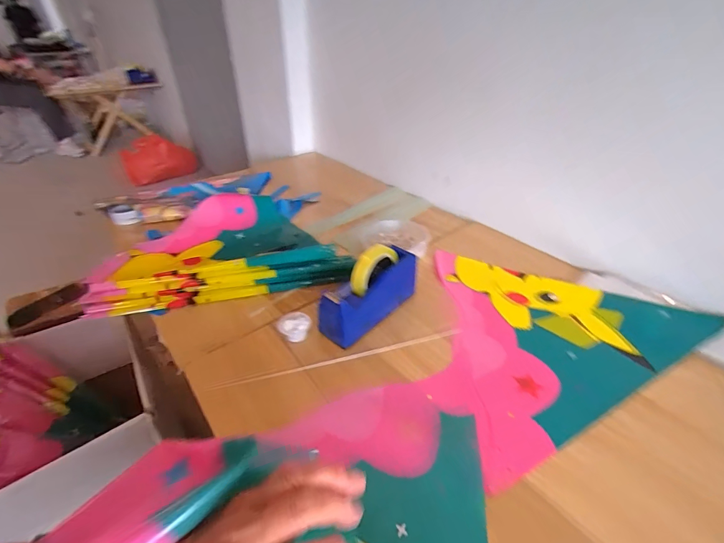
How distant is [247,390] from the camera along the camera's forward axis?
53.7 cm

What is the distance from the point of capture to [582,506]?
0.405 m

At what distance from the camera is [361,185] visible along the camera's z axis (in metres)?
1.258

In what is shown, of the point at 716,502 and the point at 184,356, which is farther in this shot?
the point at 184,356

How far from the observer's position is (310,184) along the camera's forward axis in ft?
4.182

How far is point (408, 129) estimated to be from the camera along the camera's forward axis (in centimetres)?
188.6

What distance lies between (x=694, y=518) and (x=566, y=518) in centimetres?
14.3

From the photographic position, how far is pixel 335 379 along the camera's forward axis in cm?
55.2

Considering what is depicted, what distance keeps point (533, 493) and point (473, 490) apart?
0.072 metres

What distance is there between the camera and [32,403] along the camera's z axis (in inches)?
27.71

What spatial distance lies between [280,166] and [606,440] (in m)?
1.199

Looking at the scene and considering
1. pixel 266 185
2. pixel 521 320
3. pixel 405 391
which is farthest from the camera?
pixel 266 185

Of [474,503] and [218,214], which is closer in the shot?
[474,503]

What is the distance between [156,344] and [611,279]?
1434 millimetres

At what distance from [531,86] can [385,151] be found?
76.1 cm

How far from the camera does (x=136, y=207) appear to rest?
3.121 ft

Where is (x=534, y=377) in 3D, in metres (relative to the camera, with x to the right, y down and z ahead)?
(0.271, 0.167, 0.550)

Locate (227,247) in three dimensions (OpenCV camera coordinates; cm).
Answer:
(-33.0, -5.9, 85.8)

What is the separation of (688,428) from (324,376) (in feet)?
1.692

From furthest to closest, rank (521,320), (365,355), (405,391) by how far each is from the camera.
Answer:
(521,320)
(365,355)
(405,391)

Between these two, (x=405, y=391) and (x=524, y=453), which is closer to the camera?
(x=524, y=453)

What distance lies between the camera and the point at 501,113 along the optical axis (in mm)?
1737

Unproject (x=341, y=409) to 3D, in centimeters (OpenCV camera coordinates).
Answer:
(-2.9, 19.2, 48.6)
